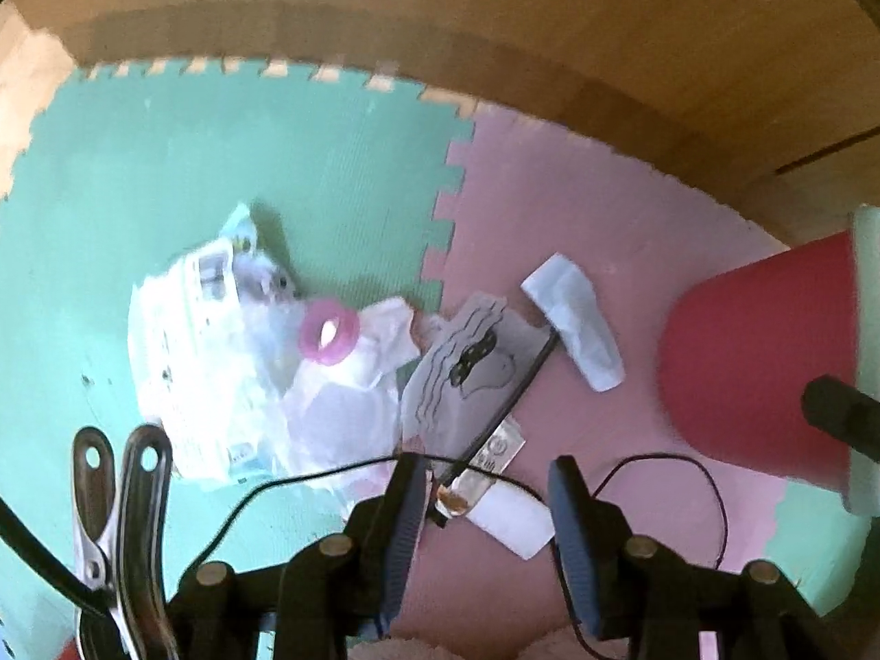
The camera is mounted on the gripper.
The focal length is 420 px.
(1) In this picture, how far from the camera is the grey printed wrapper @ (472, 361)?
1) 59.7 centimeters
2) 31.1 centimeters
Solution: 2
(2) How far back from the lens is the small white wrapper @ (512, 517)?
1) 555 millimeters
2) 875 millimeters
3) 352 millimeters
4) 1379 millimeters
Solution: 3
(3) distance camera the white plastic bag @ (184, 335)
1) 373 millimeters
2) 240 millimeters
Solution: 2
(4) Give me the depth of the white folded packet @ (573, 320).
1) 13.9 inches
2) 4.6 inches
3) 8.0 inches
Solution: 1
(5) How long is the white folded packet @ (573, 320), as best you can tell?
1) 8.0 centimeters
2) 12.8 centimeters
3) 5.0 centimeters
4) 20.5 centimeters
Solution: 2
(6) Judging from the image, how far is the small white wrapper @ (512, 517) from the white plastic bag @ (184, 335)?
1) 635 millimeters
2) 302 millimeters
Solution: 2
